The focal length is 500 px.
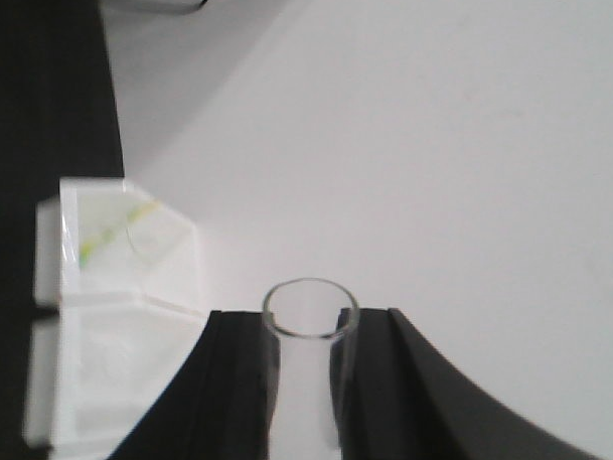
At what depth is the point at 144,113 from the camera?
90.7cm

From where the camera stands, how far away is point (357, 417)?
0.286 feet

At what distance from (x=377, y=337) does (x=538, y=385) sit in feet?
1.718

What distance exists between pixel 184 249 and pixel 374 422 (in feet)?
2.310

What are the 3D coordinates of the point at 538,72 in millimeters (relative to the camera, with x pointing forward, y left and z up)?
(632, -293, 199)

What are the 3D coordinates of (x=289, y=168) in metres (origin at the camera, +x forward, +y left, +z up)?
(0.748, 0.026, 0.093)

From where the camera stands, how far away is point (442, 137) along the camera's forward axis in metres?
0.662

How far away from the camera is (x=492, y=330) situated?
58.1 cm

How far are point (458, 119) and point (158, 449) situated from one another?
0.654m

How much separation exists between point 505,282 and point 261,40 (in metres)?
0.559

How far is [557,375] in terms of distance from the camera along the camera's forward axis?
1.786 feet

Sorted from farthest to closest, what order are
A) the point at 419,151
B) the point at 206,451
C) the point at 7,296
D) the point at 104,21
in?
the point at 104,21 > the point at 419,151 > the point at 7,296 > the point at 206,451

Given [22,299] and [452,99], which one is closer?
[22,299]

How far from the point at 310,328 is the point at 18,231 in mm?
599

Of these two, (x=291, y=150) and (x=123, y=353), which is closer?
(x=123, y=353)

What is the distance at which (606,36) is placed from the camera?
60.3 cm

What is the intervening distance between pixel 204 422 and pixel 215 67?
868 mm

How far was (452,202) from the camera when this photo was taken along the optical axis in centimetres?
63.5

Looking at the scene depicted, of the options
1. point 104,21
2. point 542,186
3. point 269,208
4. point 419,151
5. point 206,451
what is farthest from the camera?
point 104,21

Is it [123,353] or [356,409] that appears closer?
[356,409]

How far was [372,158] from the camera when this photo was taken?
0.696 meters

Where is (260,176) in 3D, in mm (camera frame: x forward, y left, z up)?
(766, 71, 82)

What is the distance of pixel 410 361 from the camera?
3.64 inches
